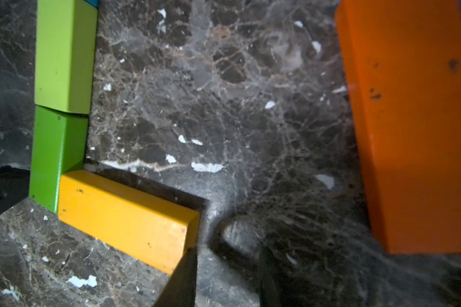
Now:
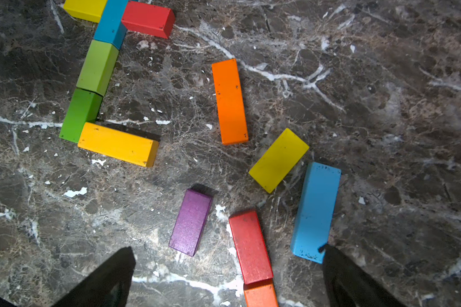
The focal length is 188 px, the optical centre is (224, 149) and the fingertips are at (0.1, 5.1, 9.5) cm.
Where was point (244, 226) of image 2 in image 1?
out of view
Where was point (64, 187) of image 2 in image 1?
[66, 271]
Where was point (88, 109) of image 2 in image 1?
[62, 150]
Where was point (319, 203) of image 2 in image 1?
out of view
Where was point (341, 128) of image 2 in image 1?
out of view
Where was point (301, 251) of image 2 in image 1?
out of view
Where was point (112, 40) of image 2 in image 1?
out of view
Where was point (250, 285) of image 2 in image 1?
out of view
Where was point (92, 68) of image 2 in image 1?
[51, 62]
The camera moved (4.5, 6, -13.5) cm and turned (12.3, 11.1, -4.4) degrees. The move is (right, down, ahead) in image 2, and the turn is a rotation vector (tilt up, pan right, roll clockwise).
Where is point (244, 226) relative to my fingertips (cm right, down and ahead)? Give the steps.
Same point in image 1: out of view, so can't triangulate
Depth ≈ 18.9 cm
Right of the camera ≈ 2.0 cm
Down from the camera ≈ 7.2 cm
From the fingertips = (right, down, depth) - fingertips = (2.0, 7.2, 18.9) - (0.1, 5.1, 9.5) = (1.9, 2.1, 9.4) cm
Would closing now pinch that exact spot? no
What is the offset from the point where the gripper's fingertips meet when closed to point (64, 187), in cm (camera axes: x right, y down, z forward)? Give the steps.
Same point in image 1: (66, 271)
Lens distortion: small
Without the rotation = (66, 271) rotated by (-12.3, -11.1, 4.4) degrees = (-76, 363)
Shift in y = 363 - 187 = 176 px
Pixels from centre = 363 - 149 = 214 px
Depth = (focal length * move down - pixels from centre * move ahead) / shift = (188 * 6 - 214 * (-13.5)) / 176 = (1128 - (-2889)) / 176 = 4017 / 176 = 22.8 cm
Right of the camera ≈ -19.5 cm
Down from the camera ≈ 4.3 cm
From the fingertips = (right, down, depth) - fingertips = (-19.5, 4.3, 22.8) - (0.1, 5.1, 9.5) = (-19.6, -0.8, 13.3) cm
Would closing now pinch that exact spot? no
